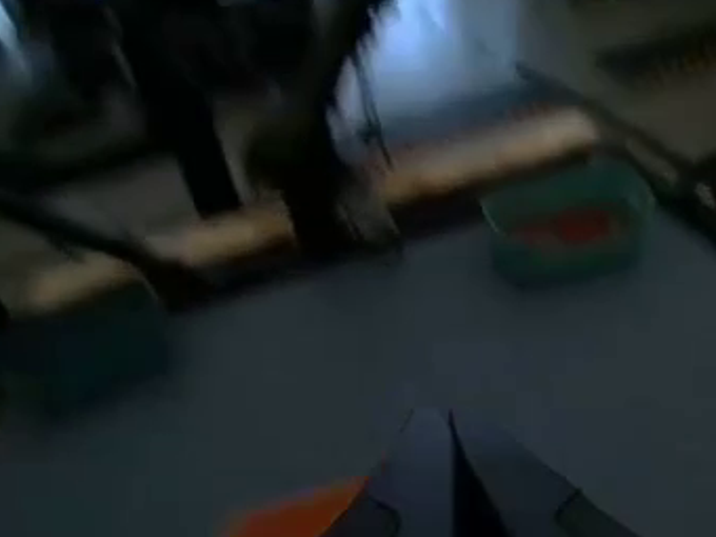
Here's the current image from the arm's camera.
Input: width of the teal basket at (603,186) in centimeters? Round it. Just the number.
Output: 16
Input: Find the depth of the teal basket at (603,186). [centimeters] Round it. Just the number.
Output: 73
